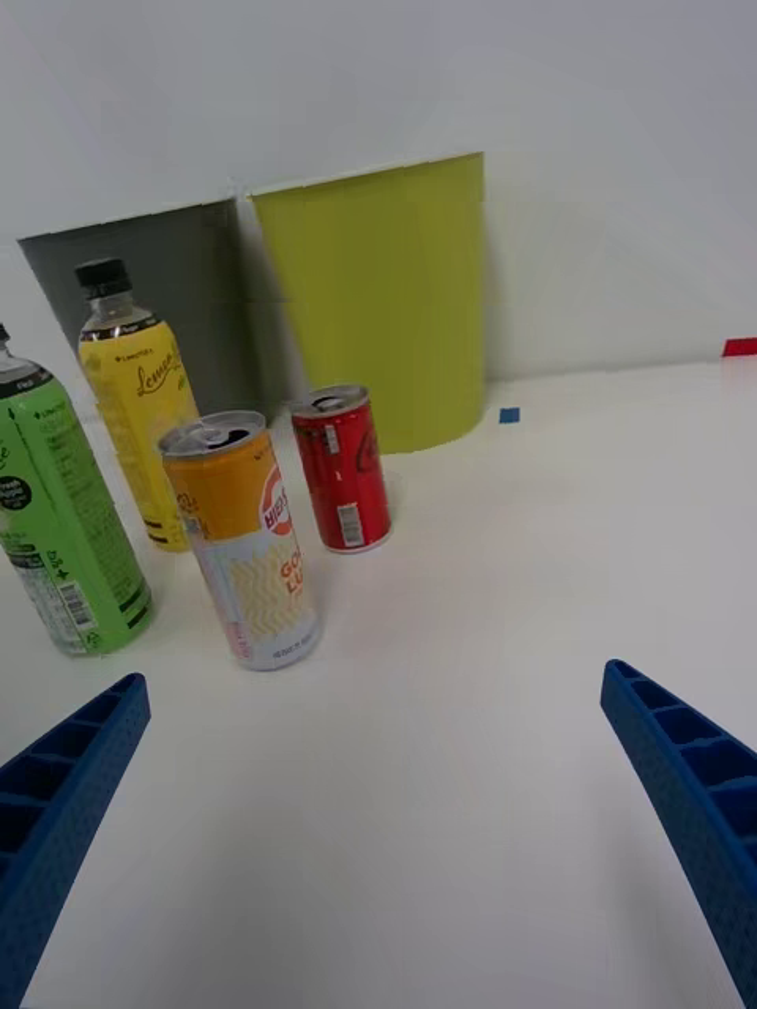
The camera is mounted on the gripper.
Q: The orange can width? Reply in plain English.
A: Around 0.050 meters, I'd say.
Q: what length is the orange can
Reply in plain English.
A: 0.140 meters or so.
